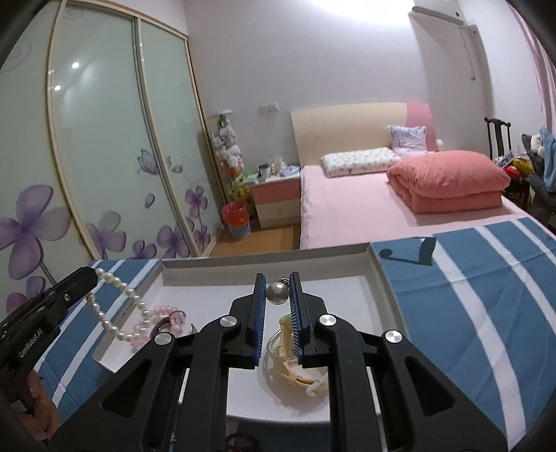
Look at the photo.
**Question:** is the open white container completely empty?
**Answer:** no, there are things in it

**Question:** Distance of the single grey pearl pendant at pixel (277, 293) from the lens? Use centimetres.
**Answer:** 11.8 cm

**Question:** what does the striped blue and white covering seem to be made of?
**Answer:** some kind of fabric

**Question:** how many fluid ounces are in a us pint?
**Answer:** there are 16 us fluid ounces in a us pint.

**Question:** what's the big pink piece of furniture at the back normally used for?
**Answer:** it's normally used for sleeping or resting on.

